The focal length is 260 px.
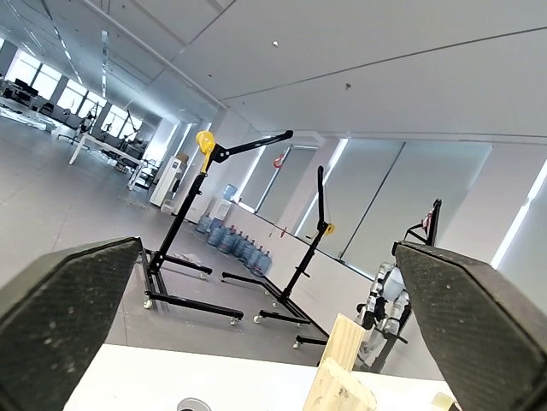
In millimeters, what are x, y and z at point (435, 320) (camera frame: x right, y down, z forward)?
(46, 27, 74)

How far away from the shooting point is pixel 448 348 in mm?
68

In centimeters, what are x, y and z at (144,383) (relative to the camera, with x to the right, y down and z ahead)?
(-18.6, 22.8, 37.5)

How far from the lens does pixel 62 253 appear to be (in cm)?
6.5

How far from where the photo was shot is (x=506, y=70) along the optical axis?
1.840 metres

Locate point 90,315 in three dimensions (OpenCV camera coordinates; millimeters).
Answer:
(-49, 24, 69)

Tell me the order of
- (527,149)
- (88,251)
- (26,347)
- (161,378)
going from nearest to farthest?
1. (26,347)
2. (88,251)
3. (161,378)
4. (527,149)

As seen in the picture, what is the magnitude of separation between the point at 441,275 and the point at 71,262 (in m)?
0.095

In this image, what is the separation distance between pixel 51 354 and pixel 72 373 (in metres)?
0.011

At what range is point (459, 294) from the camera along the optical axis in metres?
0.065

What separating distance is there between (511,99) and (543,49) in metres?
0.501

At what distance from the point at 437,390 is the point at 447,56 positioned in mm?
2289

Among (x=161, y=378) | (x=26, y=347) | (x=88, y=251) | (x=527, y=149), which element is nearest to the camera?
(x=26, y=347)

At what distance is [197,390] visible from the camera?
1.351 feet

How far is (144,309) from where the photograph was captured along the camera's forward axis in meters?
1.913

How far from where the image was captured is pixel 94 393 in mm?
321

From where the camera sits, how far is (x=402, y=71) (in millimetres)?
2356

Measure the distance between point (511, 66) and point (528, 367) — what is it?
8.688ft

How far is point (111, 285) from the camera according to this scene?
0.080 metres

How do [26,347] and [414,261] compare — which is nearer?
[26,347]

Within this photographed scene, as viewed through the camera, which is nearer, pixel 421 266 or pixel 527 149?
pixel 421 266

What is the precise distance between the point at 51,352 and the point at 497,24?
2.487m
